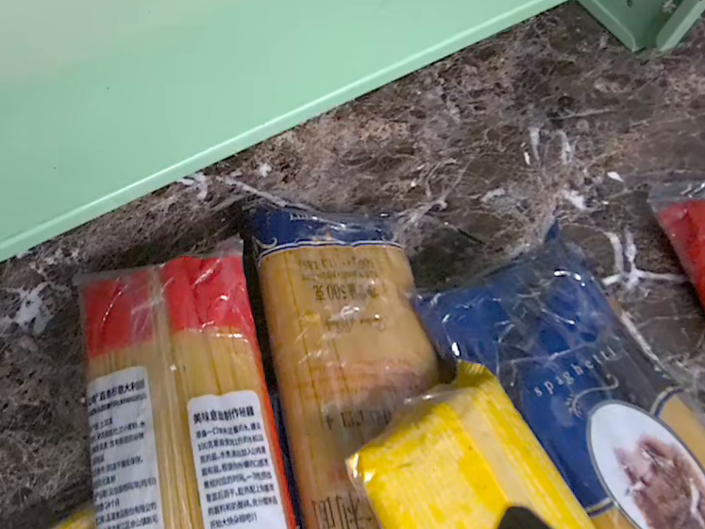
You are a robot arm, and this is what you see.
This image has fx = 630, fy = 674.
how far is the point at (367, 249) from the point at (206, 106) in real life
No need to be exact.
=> 117 millimetres
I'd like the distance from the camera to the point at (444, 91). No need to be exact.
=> 442 millimetres
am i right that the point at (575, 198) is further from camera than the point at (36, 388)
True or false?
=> true
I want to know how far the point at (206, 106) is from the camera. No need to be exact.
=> 258 millimetres
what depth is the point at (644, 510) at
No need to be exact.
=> 294 millimetres
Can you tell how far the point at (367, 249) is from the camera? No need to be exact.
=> 337 millimetres
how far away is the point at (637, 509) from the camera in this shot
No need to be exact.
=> 293 millimetres
